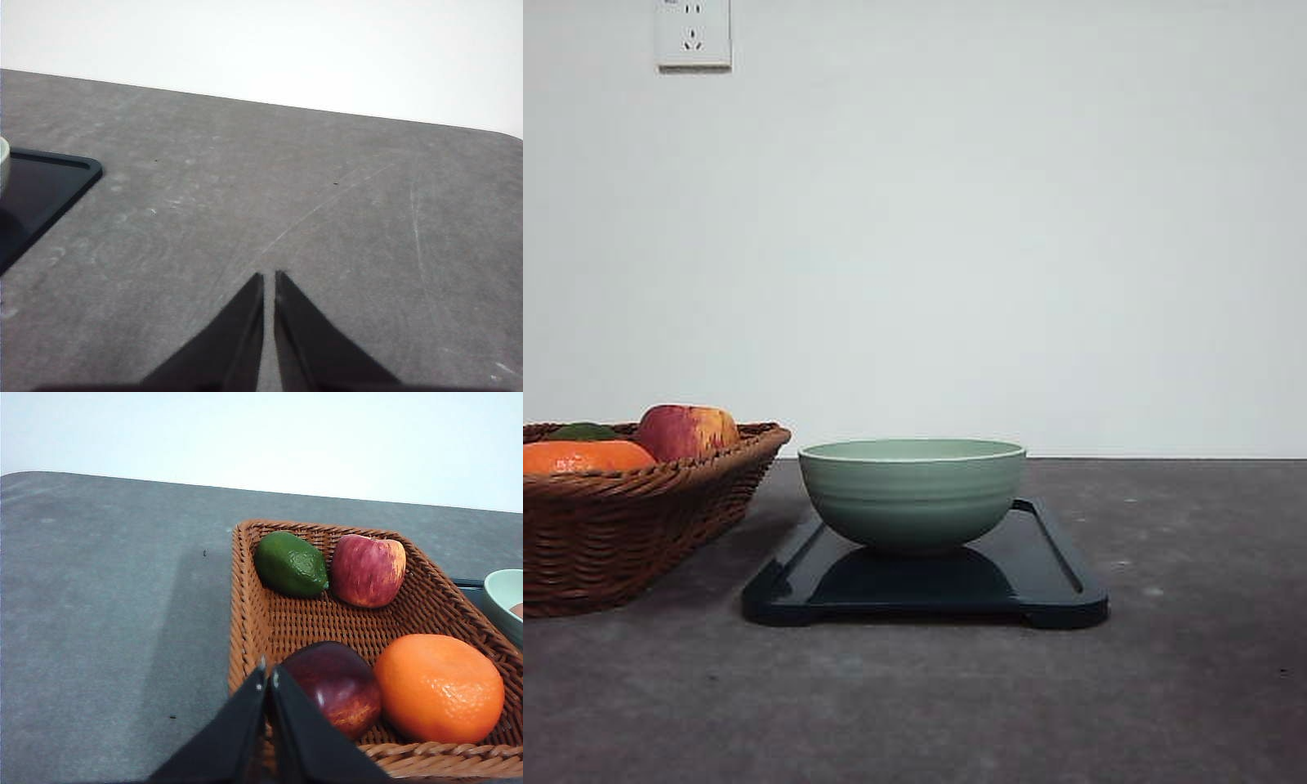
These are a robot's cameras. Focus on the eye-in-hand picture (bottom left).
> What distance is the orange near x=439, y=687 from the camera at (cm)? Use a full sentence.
The distance between the lens and the orange near x=439, y=687 is 21.3 cm.
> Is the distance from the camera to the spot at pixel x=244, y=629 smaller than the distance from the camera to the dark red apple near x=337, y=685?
Nope.
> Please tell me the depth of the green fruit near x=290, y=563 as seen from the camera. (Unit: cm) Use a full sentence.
From the lens, the green fruit near x=290, y=563 is about 35.2 cm away.
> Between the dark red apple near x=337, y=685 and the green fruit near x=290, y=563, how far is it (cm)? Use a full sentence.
The actual distance between the green fruit near x=290, y=563 and the dark red apple near x=337, y=685 is close to 16.9 cm.
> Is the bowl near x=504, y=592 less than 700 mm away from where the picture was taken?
Yep.
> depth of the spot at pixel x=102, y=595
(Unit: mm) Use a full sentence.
From the viewpoint of this photo, the spot at pixel x=102, y=595 is 365 mm away.
